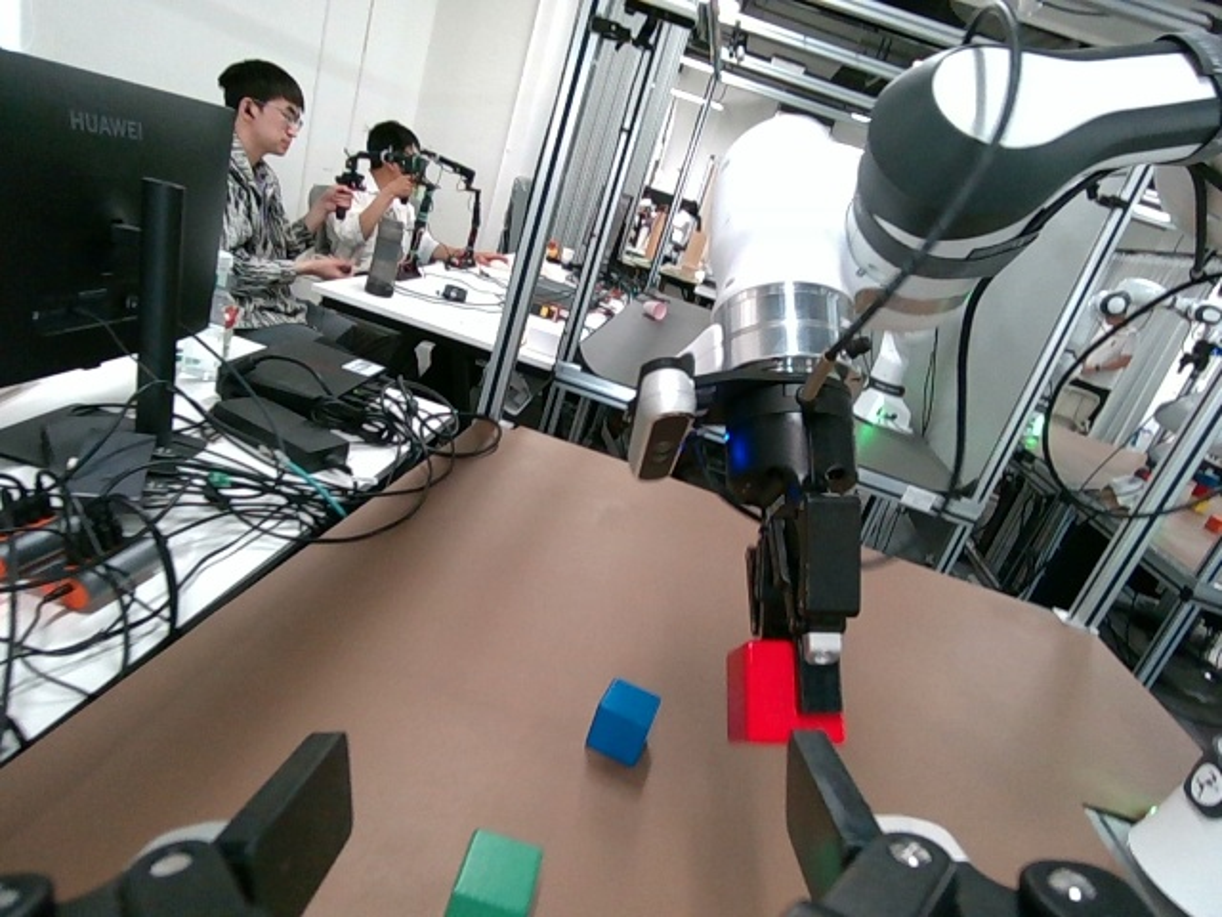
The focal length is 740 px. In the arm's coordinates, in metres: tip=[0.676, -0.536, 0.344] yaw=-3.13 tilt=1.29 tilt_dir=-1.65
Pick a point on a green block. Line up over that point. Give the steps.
Green block: at (499, 877)
Going straight down, the gripper lands: below the image
Offset right in the image: about 0.020 m
Offset up in the image: about 0.208 m
Image right, in the arm's axes = (cos(yaw), sin(yaw)) = (cos(-3.13), sin(-3.13)) = (-1.000, -0.012)
Image up, in the arm's axes = (-sin(yaw), cos(yaw)) = (0.012, -1.000)
Move = offset right * image right + offset up * image up = 0.020 * (-1.000, -0.012) + 0.208 * (0.012, -1.000) = (-0.018, -0.208) m
New position = tip + move = (0.676, -0.536) + (-0.018, -0.208) = (0.658, -0.744) m
Length of the move = sqrt((-0.018)^2 + (-0.208)^2) = 0.209 m
Lined up to begin with (within 0.02 m)? 0.209 >= 0.02, so no
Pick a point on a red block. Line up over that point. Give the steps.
Red block: at (760, 679)
Going straight down, the gripper lands: below the image
Offset right in the image: about 0.137 m
Offset up in the image: about 0.230 m
Image right, in the arm's axes = (cos(yaw), sin(yaw)) = (cos(-3.13), sin(-3.13)) = (-1.000, -0.012)
Image up, in the arm's axes = (-sin(yaw), cos(yaw)) = (0.012, -1.000)
Move = offset right * image right + offset up * image up = 0.137 * (-1.000, -0.012) + 0.230 * (0.012, -1.000) = (-0.134, -0.232) m
New position = tip + move = (0.676, -0.536) + (-0.134, -0.232) = (0.542, -0.768) m
Length of the move = sqrt((-0.134)^2 + (-0.232)^2) = 0.268 m
Lined up to begin with (within 0.02 m)? 0.268 >= 0.02, so no
